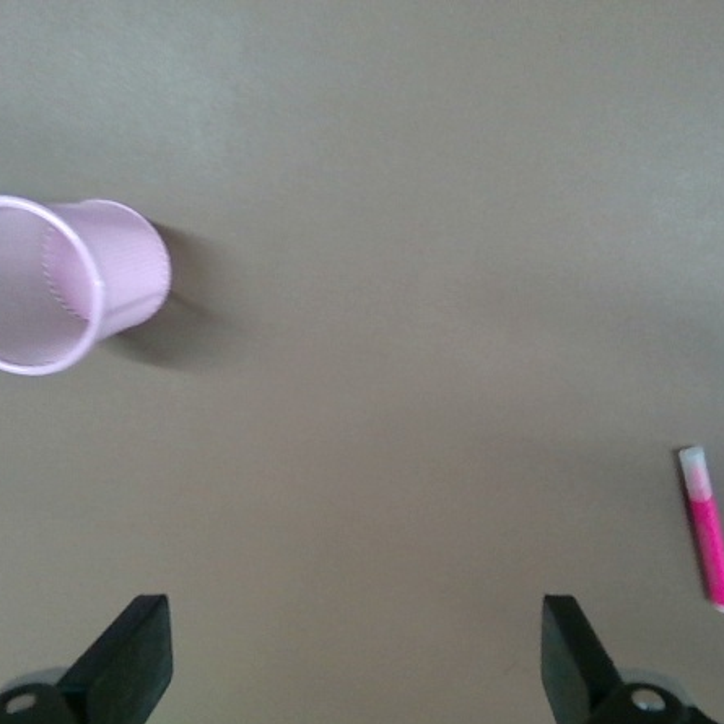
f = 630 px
> If the light pink cup were shoved to the left across the picture, would it head toward the edge or the middle?
the edge
> To get the light pink cup more centred, should the arm rotate the camera a bit left?
yes
